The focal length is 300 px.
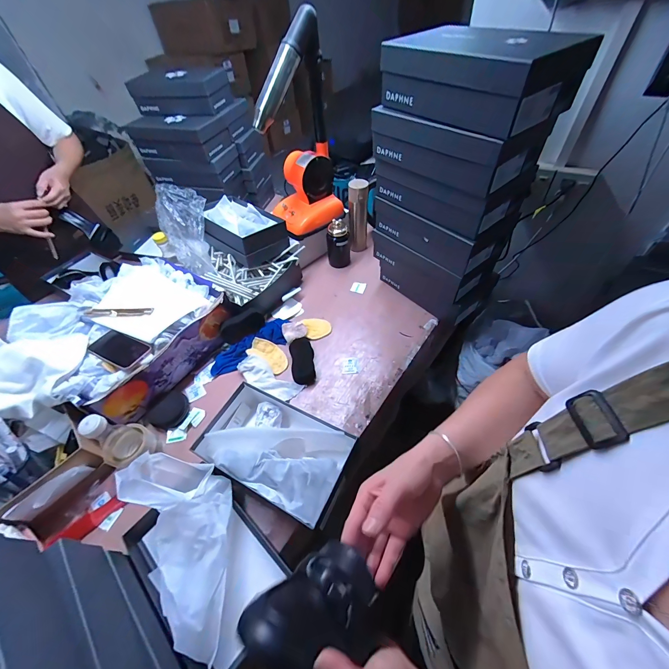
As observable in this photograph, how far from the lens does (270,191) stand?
4.466ft

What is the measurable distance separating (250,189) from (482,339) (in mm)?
1053

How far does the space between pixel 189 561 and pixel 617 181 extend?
1.208 meters

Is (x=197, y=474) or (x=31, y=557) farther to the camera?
(x=197, y=474)

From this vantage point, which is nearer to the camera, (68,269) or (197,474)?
(197,474)

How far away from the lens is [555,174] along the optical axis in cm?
77.0

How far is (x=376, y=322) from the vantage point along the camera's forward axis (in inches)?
34.69

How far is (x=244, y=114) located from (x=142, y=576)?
134.0 cm

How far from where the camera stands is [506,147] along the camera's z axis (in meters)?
0.487

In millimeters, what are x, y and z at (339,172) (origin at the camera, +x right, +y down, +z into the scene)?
(17, -619, 1142)

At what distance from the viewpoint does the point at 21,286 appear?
3.359 ft

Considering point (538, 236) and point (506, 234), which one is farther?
point (538, 236)

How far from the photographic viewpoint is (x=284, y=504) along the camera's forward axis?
54.9 centimetres

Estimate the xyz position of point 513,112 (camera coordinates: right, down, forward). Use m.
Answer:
(0.268, -0.332, 0.448)

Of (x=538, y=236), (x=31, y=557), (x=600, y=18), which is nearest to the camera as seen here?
(x=31, y=557)

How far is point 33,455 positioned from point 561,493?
91.5 cm

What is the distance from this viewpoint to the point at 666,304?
19.7 cm

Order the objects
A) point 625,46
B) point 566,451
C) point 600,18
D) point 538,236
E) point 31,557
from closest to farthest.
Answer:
point 566,451
point 31,557
point 600,18
point 625,46
point 538,236

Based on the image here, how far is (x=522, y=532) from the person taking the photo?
25.6 cm

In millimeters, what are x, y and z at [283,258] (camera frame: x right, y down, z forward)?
(-166, -246, 965)

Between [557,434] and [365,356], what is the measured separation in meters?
0.584

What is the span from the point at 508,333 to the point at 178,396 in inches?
37.29

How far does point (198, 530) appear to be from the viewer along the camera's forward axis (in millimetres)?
506
